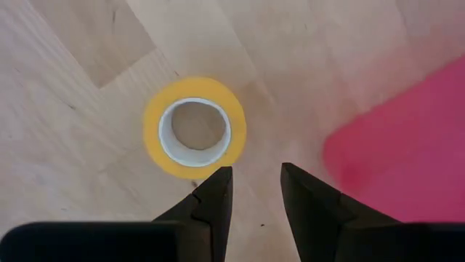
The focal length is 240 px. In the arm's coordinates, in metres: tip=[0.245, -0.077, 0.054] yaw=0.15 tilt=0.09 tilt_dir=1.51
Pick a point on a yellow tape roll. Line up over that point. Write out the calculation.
Yellow tape roll: pixel (194, 127)
Going straight down, the gripper lands at: (246, 136)
Offset right in the picture ≈ -0.036 m
Offset up in the picture ≈ 0.007 m
Picture right, in the arm's axes = (cos(yaw), sin(yaw)) = (cos(0.15), sin(0.15)) = (0.989, 0.149)
Picture up, in the arm's axes = (-sin(yaw), cos(yaw)) = (-0.149, 0.989)
Move = offset right · picture right + offset up · picture up = -0.036 · (0.989, 0.149) + 0.007 · (-0.149, 0.989) = (-0.037, 0.002) m
Target = tip + move = (0.245, -0.077) + (-0.037, 0.002) = (0.208, -0.075) m
Length of the move = √((-0.037)² + 0.002²) = 0.037 m
Lined up before moving (within 0.02 m)? 0.037 ≥ 0.02, so no
